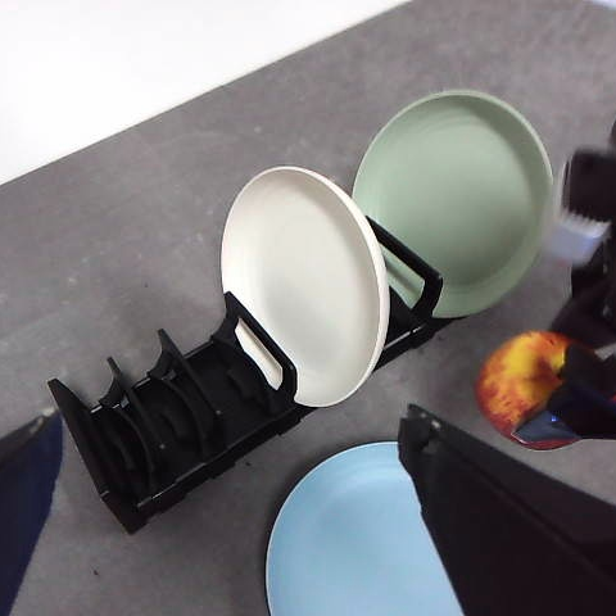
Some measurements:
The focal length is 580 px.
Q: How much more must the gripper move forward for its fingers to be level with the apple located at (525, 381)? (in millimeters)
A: 204 millimeters
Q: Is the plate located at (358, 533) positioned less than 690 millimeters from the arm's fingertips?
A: Yes
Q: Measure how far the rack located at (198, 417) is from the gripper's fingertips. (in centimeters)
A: 38.2 centimeters
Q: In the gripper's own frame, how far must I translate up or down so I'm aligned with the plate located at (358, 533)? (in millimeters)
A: 247 millimeters down
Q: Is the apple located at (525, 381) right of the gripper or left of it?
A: Right
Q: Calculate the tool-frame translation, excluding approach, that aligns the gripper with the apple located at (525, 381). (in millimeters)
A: 178 millimeters to the right and 95 millimeters down
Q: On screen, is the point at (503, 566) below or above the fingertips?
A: Below
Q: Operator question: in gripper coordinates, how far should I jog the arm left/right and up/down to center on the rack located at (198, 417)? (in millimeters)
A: 30 millimeters to the left and 195 millimeters down
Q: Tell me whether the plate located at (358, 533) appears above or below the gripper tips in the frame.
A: Below
